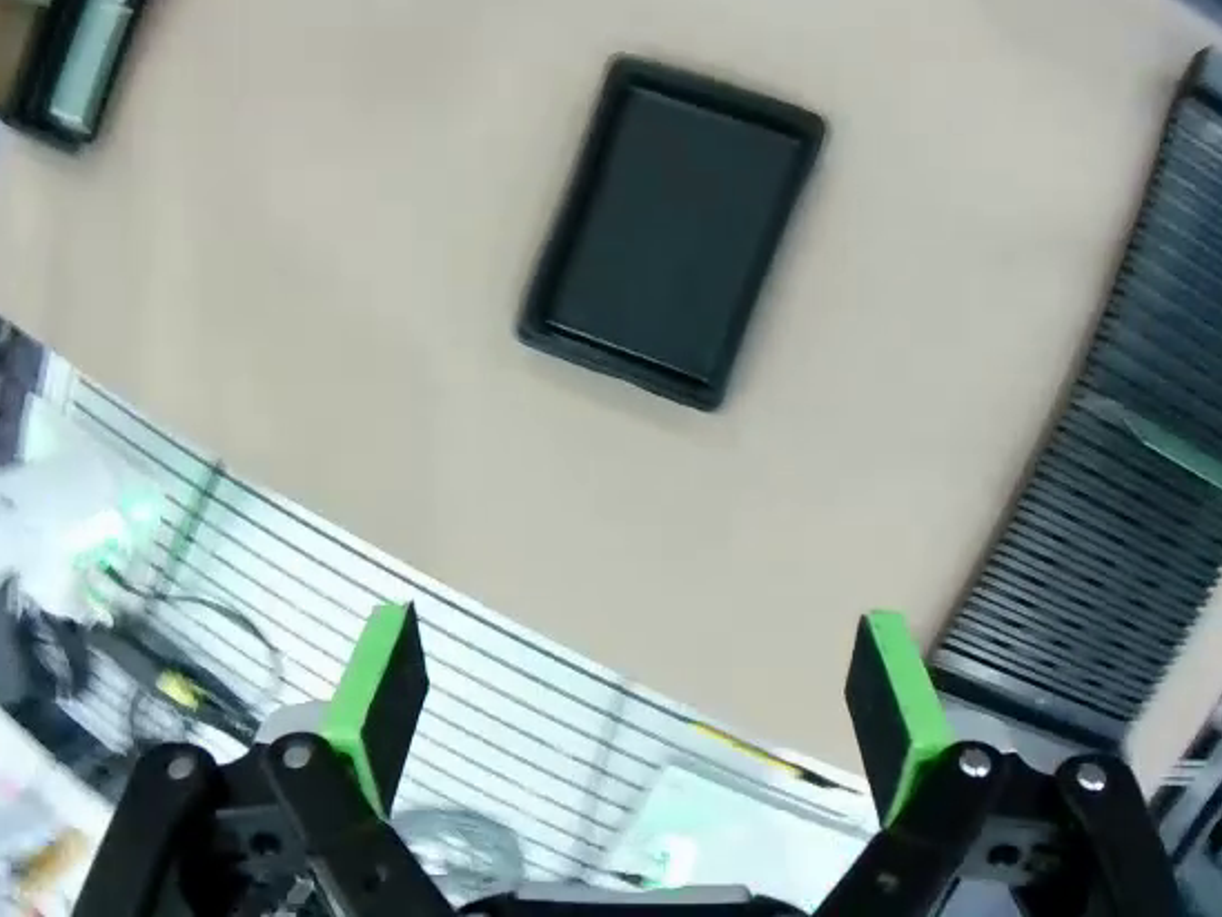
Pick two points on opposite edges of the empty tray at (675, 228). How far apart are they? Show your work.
True size ≈ 19.0 cm
Edges: (614, 375), (724, 83)
Apparent size = √((724 - 614)² + (375 - 83)²) = 312 px
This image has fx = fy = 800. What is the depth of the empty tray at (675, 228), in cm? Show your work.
Distance from the camera = focal length × true size / apparent size = 800 × 19.0 / 312 = 48.7 cm
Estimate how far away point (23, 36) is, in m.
1.313
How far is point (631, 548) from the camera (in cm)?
52.7
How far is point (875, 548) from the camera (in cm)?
50.3
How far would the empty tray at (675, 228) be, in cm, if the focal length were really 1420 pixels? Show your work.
Distance from the camera = focal length × true size / apparent size = 1420 × 19.0 / 312 = 86.5 cm
